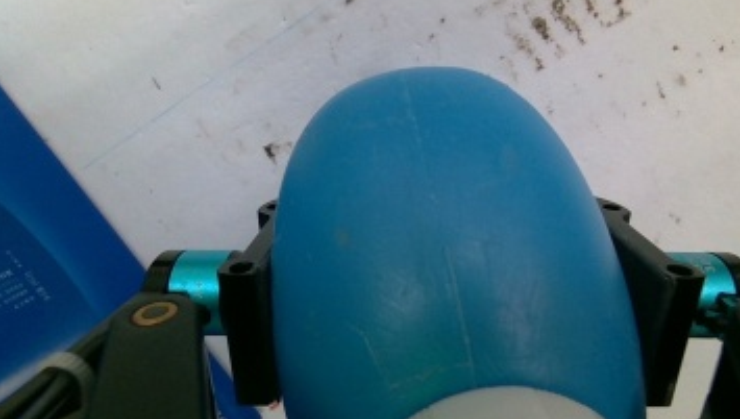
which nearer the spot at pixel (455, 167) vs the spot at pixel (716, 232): the spot at pixel (455, 167)
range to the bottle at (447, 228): 2.8 inches
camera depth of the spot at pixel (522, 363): 2.5 inches
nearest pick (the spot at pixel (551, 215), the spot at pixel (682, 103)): the spot at pixel (551, 215)
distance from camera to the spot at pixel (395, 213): 2.9 inches
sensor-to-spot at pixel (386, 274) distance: 2.7 inches
